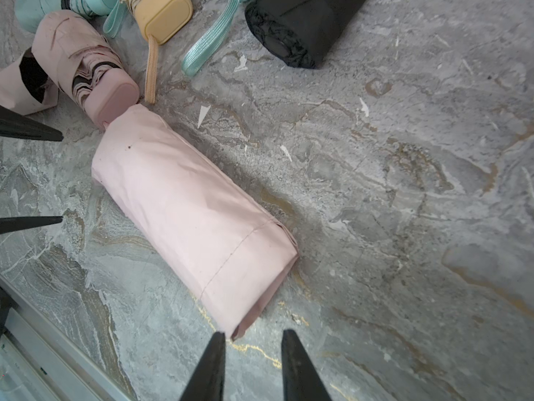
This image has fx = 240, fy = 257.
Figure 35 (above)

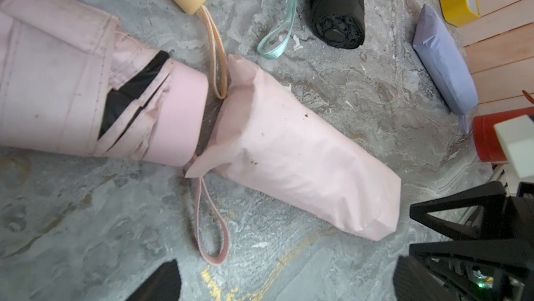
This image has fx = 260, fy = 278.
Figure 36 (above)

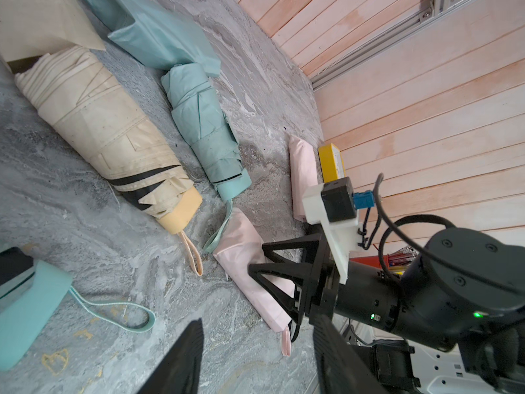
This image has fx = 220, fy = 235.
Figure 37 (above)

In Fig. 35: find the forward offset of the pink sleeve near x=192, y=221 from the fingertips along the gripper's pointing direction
Approximately 6.2 centimeters.
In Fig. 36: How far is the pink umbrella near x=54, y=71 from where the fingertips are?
Approximately 11.1 centimeters.
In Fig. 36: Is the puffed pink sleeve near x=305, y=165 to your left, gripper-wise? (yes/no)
No.
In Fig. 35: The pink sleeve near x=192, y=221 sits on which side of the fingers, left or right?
Left.
